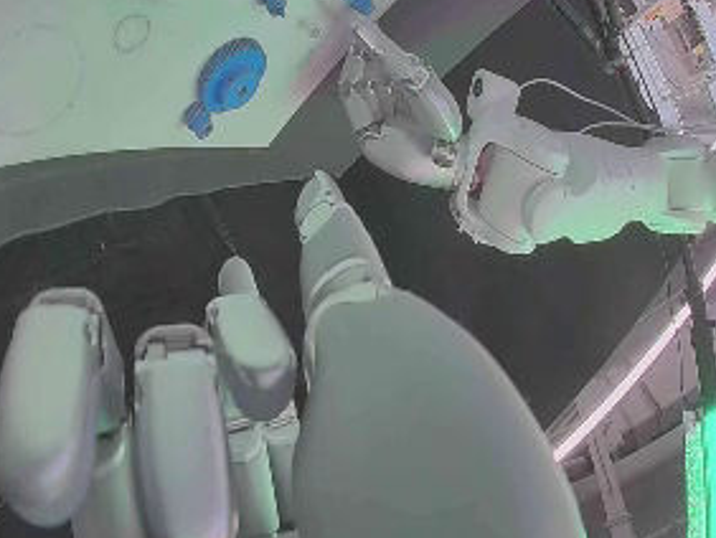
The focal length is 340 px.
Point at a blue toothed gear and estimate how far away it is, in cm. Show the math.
Location: (234, 72)
Endpoints: (201, 105), (261, 46)
Size in pixels = √((261 - 201)² + (105 - 46)²) = 84 px
Physical size ≈ 6.1 cm
Depth = focal length · physical size / size in pixels = 340 · 6.1 / 84 = 24.7 cm
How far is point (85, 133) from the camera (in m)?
0.185
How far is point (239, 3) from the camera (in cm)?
19.4
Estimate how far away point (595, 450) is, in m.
2.199
